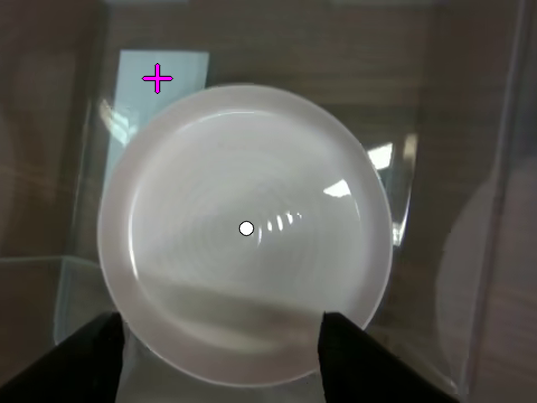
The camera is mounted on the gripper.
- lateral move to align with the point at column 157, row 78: Left by 4.6cm
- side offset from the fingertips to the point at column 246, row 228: Right by 2.0cm
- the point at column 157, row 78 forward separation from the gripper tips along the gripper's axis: 22.1cm
